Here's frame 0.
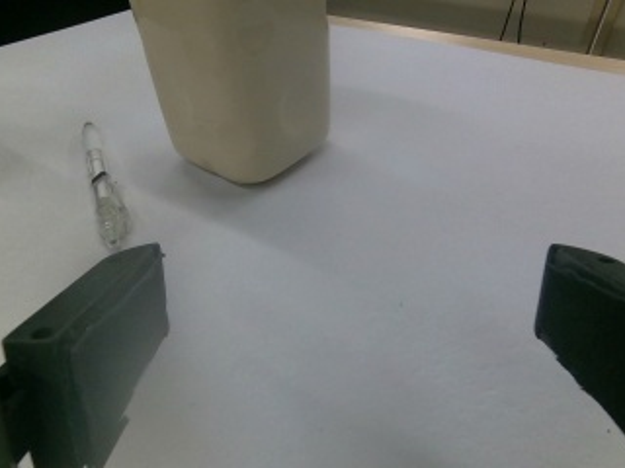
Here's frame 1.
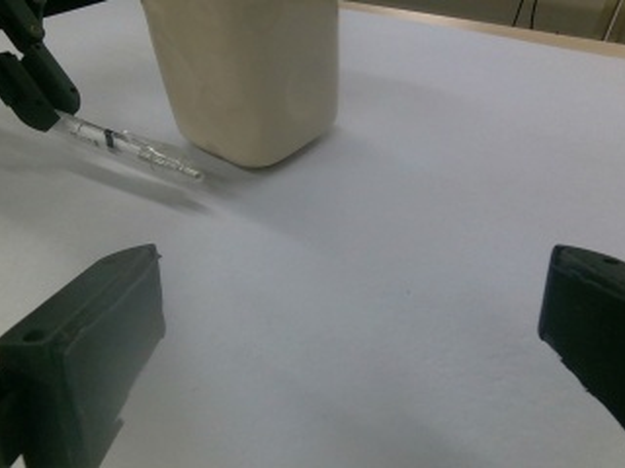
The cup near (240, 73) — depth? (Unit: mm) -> 193
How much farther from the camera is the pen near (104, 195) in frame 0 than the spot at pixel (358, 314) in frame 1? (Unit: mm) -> 65
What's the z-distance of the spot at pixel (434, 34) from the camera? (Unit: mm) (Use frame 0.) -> 502
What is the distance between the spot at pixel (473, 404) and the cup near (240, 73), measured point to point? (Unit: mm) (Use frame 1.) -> 164
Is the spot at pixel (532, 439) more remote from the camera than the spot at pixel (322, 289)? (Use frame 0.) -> No.
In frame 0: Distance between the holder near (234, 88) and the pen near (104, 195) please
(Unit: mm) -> 96
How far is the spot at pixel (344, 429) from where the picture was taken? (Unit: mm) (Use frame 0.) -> 138
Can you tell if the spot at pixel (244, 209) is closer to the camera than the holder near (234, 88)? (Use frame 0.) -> No.
